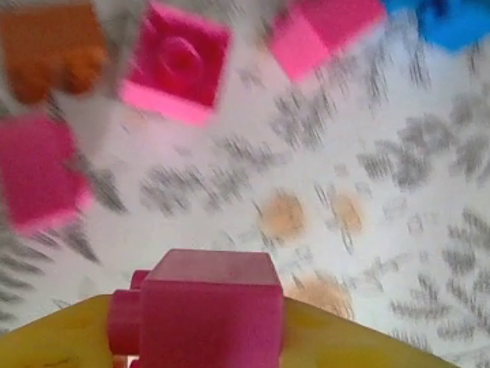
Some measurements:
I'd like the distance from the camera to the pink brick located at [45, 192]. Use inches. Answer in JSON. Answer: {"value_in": 6.0}
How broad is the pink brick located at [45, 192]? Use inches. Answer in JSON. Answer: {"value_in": 0.9}
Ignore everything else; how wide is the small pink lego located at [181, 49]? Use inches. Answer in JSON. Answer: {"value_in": 1.2}
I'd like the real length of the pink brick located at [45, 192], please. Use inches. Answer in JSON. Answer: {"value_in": 1.3}
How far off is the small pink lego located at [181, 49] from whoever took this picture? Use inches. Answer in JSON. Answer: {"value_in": 7.1}
